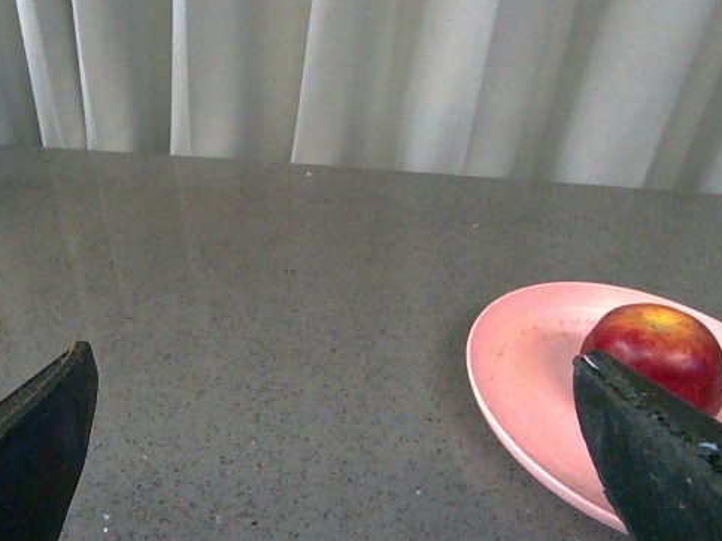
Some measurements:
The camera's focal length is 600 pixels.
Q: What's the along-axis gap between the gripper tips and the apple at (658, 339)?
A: 20.8 centimeters
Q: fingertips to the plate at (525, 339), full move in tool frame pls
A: right by 18.8 centimeters, down by 22.8 centimeters, forward by 28.6 centimeters
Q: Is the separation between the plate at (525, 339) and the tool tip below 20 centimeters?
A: no
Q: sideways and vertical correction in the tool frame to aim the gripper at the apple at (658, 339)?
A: right by 22.8 centimeters, down by 16.4 centimeters
